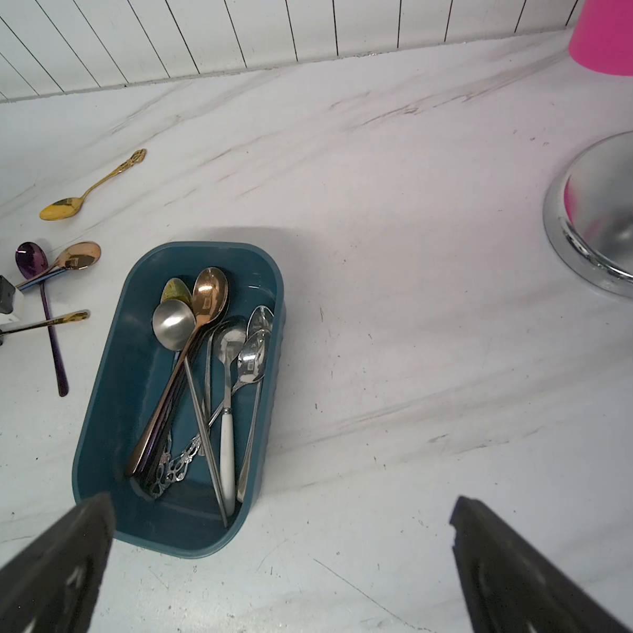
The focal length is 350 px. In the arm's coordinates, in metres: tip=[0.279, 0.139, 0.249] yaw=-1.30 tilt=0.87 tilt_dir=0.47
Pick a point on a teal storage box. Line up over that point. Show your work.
Teal storage box: at (116, 395)
Spot straight below the gripper: (343, 486)
Offset right in the picture ≈ -0.210 m
Offset up in the picture ≈ 0.072 m
Picture right, in the arm's axes = (cos(yaw), sin(yaw)) = (cos(-1.30), sin(-1.30)) = (0.267, -0.964)
Picture up, in the arm's axes = (-sin(yaw), cos(yaw)) = (0.964, 0.267)
Move = offset right * picture right + offset up * picture up = -0.210 * (0.267, -0.964) + 0.072 * (0.964, 0.267) = (0.013, 0.222) m
Goal = tip + move = (0.279, 0.139) + (0.013, 0.222) = (0.292, 0.361) m
Distance to move = sqrt(0.013^2 + 0.222^2) = 0.222 m
Already lined up (within 0.02 m)? 0.222 >= 0.02, so no
